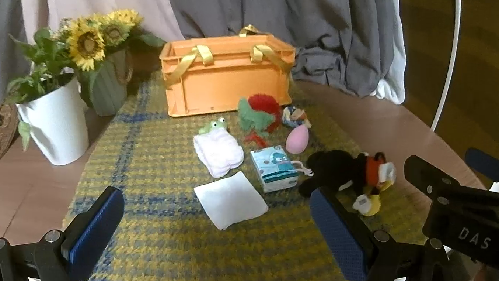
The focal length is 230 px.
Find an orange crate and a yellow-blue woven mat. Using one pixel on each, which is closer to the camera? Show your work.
Orange crate: pixel (226, 79), depth ~ 47.5 cm
Yellow-blue woven mat: pixel (164, 235), depth ~ 25.3 cm
Compare the depths: 25.3 < 47.5
Closer: yellow-blue woven mat
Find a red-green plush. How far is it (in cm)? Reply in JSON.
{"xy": [258, 114], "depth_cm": 40.2}
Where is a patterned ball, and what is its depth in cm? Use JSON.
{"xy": [295, 117], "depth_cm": 43.5}
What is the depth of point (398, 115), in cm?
47.1
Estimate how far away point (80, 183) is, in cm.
32.9
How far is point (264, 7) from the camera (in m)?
0.57
